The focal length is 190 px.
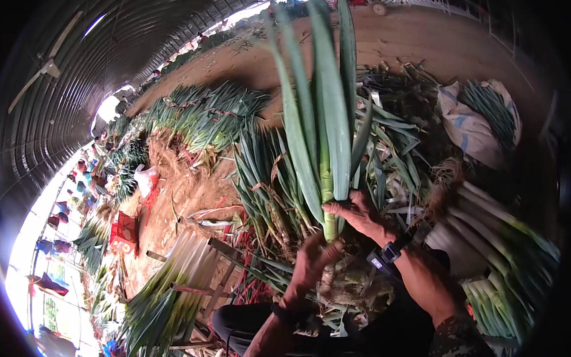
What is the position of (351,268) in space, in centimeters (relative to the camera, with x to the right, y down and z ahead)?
(25.5, 34.3, 64.6)

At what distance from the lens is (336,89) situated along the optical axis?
29.9 cm

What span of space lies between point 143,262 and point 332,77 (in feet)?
6.202

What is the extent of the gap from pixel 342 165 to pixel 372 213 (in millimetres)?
108

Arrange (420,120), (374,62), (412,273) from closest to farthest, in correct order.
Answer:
(412,273), (420,120), (374,62)

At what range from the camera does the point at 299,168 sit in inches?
14.43

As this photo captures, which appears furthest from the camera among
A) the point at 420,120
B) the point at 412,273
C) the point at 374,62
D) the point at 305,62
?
the point at 374,62

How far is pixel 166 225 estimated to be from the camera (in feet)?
4.573

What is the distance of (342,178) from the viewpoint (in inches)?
13.83

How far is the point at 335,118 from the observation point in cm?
32.3

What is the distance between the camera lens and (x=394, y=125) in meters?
0.756

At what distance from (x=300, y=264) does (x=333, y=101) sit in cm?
33.7

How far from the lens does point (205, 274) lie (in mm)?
715

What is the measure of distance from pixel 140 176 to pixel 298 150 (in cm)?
219.2

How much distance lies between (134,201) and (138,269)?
1.058m

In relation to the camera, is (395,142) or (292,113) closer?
(292,113)

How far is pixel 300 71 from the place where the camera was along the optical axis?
332mm

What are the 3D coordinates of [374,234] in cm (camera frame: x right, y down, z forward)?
(16.9, 10.6, 32.5)

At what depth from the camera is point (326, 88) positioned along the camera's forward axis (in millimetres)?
319

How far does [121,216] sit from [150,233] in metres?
0.508

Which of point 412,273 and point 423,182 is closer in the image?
point 412,273

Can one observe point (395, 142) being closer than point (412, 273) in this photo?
No

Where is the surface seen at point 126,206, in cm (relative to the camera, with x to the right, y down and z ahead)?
(-216.1, 37.7, 192.5)
